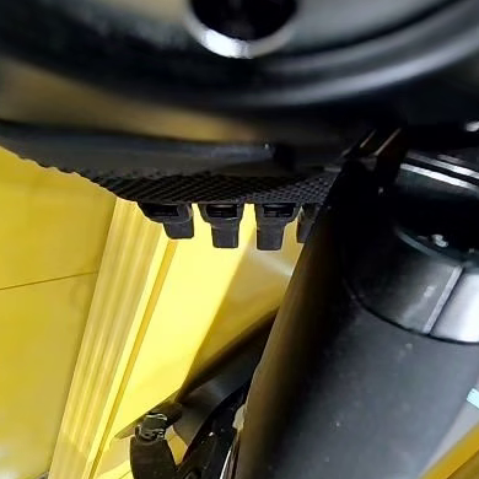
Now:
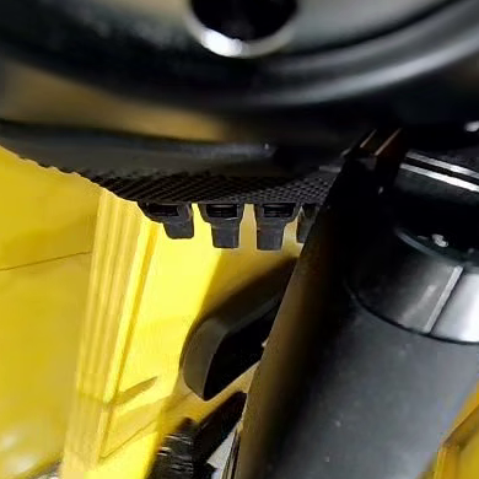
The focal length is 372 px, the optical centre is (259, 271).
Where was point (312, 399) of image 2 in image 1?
on the gripper
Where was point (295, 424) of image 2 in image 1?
on the gripper
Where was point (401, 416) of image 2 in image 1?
on the gripper
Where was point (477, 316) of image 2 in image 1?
on the gripper
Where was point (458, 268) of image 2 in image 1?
on the gripper
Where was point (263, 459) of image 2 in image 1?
on the gripper
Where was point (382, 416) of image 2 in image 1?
on the gripper
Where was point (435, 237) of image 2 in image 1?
on the gripper
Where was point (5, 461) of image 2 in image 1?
out of view
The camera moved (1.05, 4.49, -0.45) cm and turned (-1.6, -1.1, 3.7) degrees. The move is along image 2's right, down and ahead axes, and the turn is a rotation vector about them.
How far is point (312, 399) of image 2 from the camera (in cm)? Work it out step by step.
Same point in image 1: it moves with the camera, so can't triangulate
Depth by eye ≈ 8.1 cm
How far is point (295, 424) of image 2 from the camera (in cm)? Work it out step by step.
Same point in image 1: it moves with the camera, so can't triangulate
Depth by eye ≈ 8.5 cm
